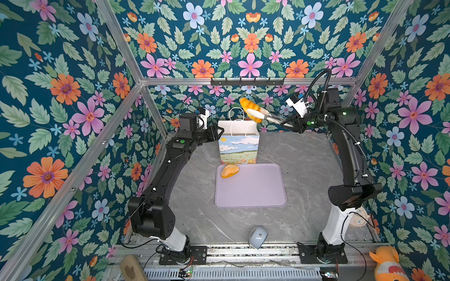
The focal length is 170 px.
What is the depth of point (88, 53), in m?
0.649
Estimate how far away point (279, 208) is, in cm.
89.4
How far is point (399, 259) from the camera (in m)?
0.734
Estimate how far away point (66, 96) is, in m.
0.570
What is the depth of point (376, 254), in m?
0.719
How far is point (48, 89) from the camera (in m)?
0.517
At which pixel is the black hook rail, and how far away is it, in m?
(240, 83), 0.939 m
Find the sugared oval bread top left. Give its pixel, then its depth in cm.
(228, 171), 97.8 cm
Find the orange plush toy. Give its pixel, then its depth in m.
(388, 268), 0.656 m
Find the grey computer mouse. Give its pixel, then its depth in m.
(257, 236), 0.727 m
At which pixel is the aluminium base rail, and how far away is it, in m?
(369, 254), 0.716 m
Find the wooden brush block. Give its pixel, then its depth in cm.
(131, 269), 70.0 cm
